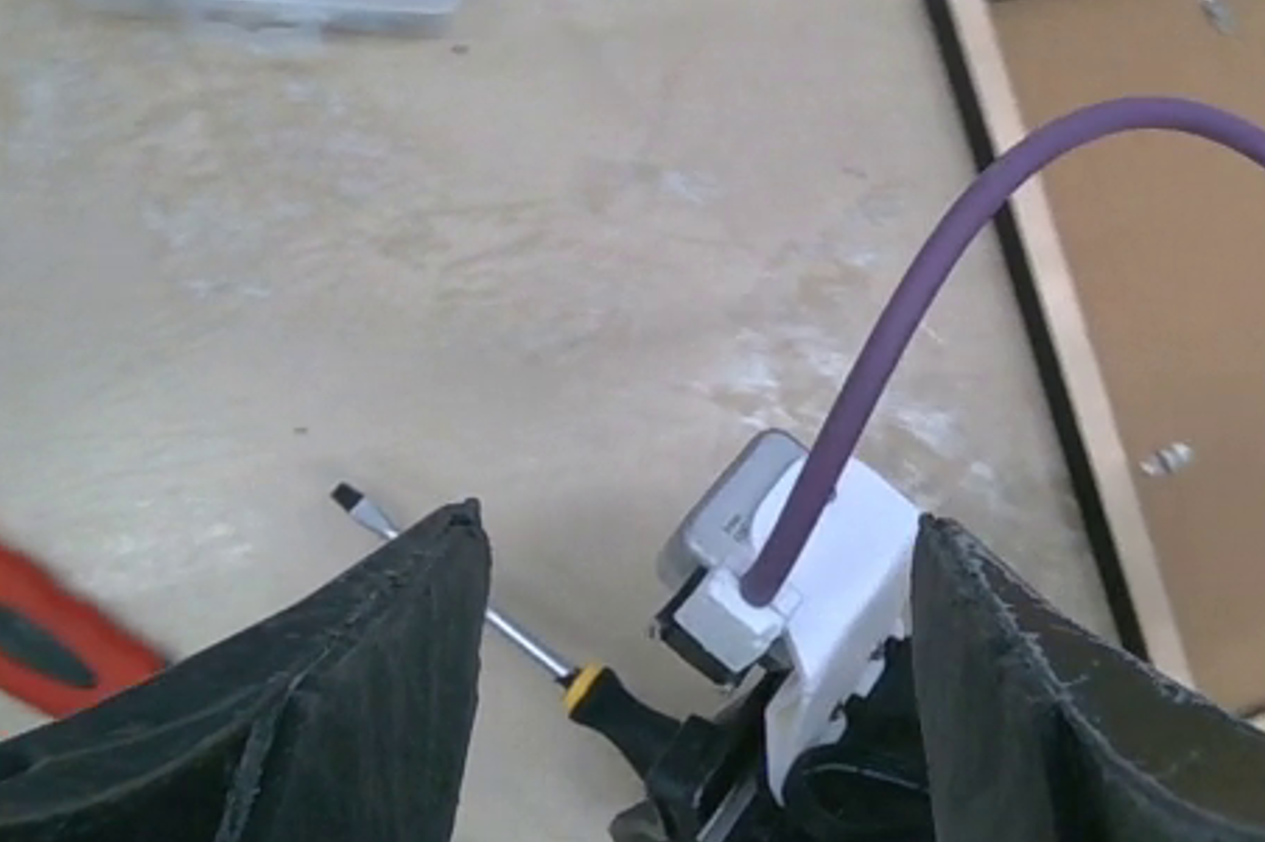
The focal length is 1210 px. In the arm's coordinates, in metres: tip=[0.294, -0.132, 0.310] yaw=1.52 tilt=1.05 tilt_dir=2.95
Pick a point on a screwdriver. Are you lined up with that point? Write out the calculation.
Screwdriver: pixel (611, 711)
Where the gripper would land if lowered straight down: (534, 559)
Gap right in the image ≈ 0.021 m
Gap up in the image ≈ -0.047 m
Image right, in the arm's axes = (cos(yaw), sin(yaw)) = (cos(1.52), sin(1.52)) = (0.051, 0.999)
Image up, in the arm's axes = (-sin(yaw), cos(yaw)) = (-0.999, 0.051)
Move = gap right × image right + gap up × image up = 0.021 × (0.051, 0.999) + (-0.047) × (-0.999, 0.051) = (0.048, 0.019) m
New position = tip + move = (0.294, -0.132) + (0.048, 0.019) = (0.342, -0.113) m
Length of the move = √(0.048² + 0.019²) = 0.052 m
Lined up (within 0.02 m)? 0.052 ≥ 0.02, so no
